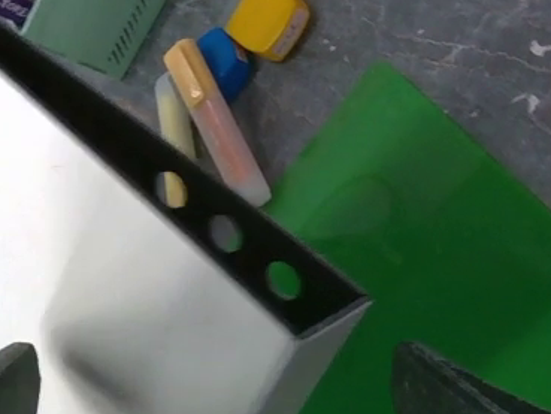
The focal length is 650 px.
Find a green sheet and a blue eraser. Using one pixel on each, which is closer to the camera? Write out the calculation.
Green sheet: at (490, 286), depth ≈ 29.3 cm
Blue eraser: at (226, 57), depth ≈ 40.8 cm
Comparison: 29.3 < 40.8
Closer to the camera: green sheet
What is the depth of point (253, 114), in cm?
41.1
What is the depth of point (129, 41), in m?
0.50
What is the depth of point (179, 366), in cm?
12.2
